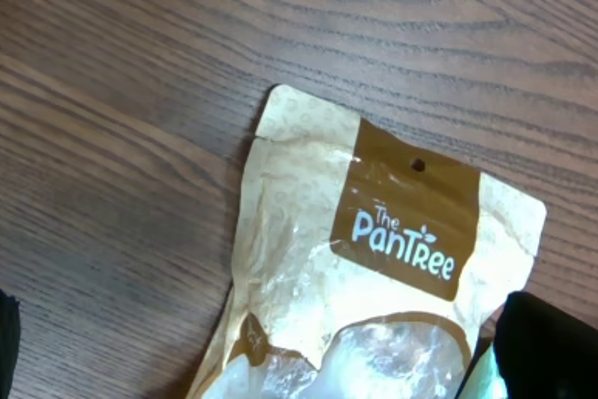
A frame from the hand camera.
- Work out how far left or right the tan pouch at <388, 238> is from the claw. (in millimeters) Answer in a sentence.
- Laterally, the tan pouch at <388, 238> lies away from the gripper tips by 60 millimeters right.
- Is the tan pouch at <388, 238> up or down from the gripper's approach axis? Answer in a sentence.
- In gripper coordinates, the vertical direction toward the tan pouch at <388, 238> is down.
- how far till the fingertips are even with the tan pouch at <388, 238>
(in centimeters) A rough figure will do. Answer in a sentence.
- The approach depth from the fingertips to the tan pouch at <388, 238> is about 10 centimeters.
